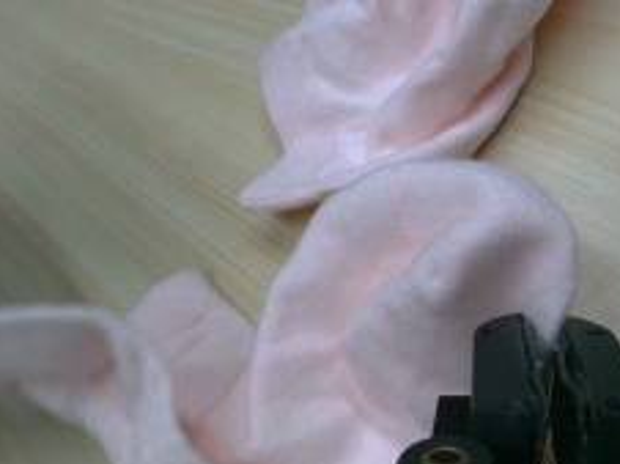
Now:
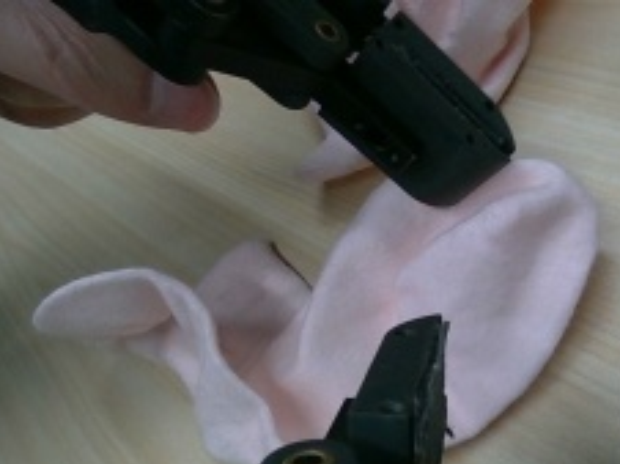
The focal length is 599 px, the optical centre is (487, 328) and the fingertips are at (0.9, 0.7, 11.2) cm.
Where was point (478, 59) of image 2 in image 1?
[470, 84]
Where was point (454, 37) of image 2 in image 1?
[443, 57]
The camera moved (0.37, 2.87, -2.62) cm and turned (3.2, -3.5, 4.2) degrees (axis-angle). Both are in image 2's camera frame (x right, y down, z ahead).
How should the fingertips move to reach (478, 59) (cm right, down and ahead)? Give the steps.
Match in image 1: (470, 84)
Lens distortion: small
With the camera's turn undone = (470, 84) rotated by (-3.2, 3.5, -4.2) degrees = (490, 123)
Disparity in y = 123 − 59 = 64 px
Pixels from centre = 123 − 328 = -205 px
Depth = (focal length × move down − pixels from centre × move ahead) / disparity = (599 × 2.87 − (-205) × (-2.62)) / 64 = (1719.13 − 537.1) / 64 = 1182.03 / 64 = 18.5 cm
Right of the camera = (x − centre x) × depth / focal length = (478 − 487) × 18.5 / 599 = -0.3 cm
Down from the camera = (y − centre y) × depth / focal length = (59 − 328) × 18.5 / 599 = -8.3 cm
Offset = (right, down, depth) − fingertips = (-0.3, -8.3, 18.5) − (0.9, 0.7, 11.2) = (-1.2, -9.0, 7.3) cm
Between the fingers? no
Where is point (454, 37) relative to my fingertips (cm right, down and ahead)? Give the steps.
Match in image 1: (443, 57)
Lens distortion: small
With the camera's turn undone = (443, 57) rotated by (-3.2, 3.5, -4.2) degrees = (462, 100)
Disparity in y = 100 − 37 = 63 px
Pixels from centre = 100 − 328 = -228 px
Depth = (focal length × move down − pixels from centre × move ahead) / disparity = (599 × 2.87 − (-228) × (-2.62)) / 63 = (1719.13 − 597.36) / 63 = 1121.77 / 63 = 17.8 cm
Right of the camera = (x − centre x) × depth / focal length = (454 − 487) × 17.8 / 599 = -1.0 cm
Down from the camera = (y − centre y) × depth / focal length = (37 − 328) × 17.8 / 599 = -8.6 cm
Offset = (right, down, depth) − fingertips = (-1.0, -8.6, 17.8) − (0.9, 0.7, 11.2) = (-1.9, -9.3, 6.6) cm
Between the fingers? no
